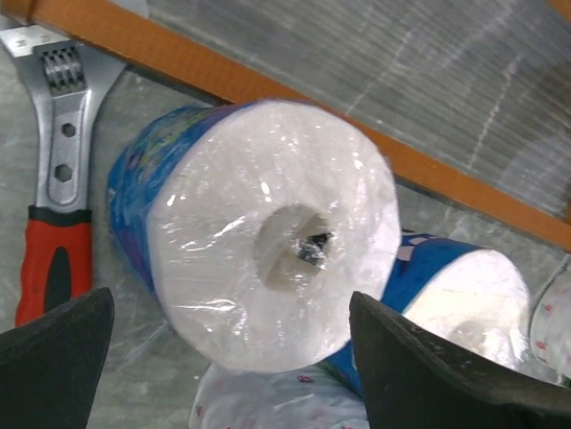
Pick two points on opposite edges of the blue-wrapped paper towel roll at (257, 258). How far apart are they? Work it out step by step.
Actual size ~ 10.2 cm
Opposite edges: (245, 105), (267, 372)
Size in the image = sqrt((267 - 245)**2 + (372 - 105)**2) = 268 px
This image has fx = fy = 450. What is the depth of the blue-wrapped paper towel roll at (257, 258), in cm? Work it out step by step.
Distance = focal length * actual size / size in the image = 450 * 10.2 / 268 = 17.1 cm
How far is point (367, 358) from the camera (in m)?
0.128
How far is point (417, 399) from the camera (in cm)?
9.1
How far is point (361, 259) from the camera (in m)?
0.189
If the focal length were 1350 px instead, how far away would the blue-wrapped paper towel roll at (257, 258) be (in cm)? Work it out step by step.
Distance = focal length * actual size / size in the image = 1350 * 10.2 / 268 = 51.4 cm
